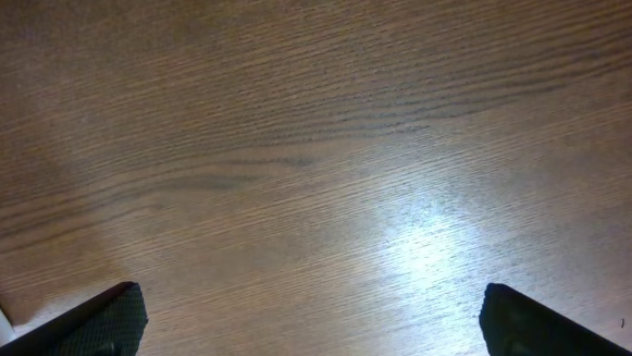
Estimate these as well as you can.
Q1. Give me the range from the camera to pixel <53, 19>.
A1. 179 mm.

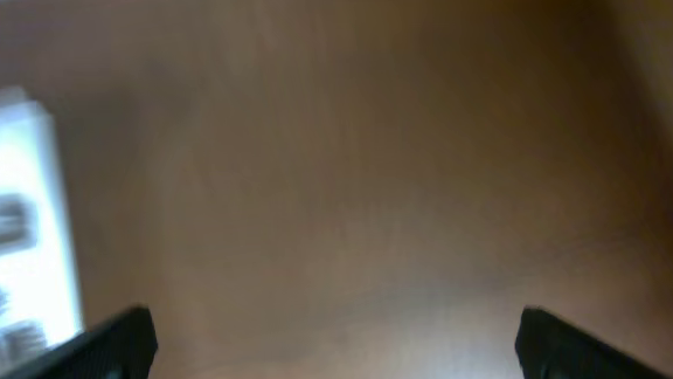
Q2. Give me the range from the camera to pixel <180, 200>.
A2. 346 mm.

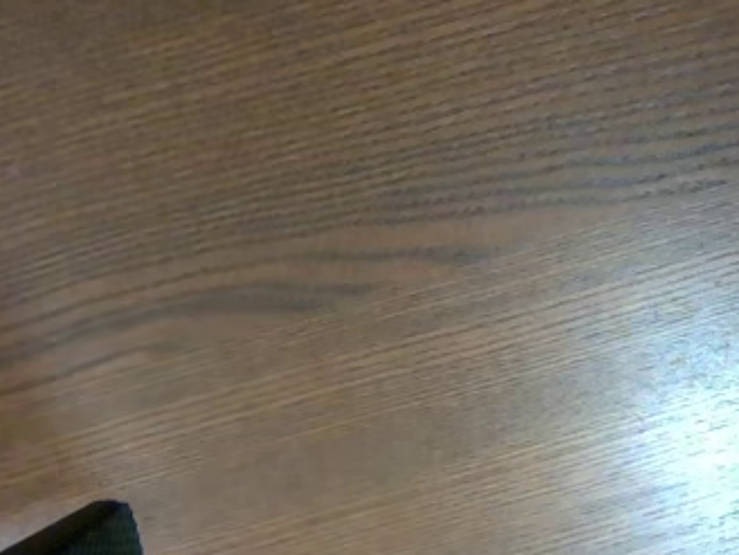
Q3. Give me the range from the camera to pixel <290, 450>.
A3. 244 mm.

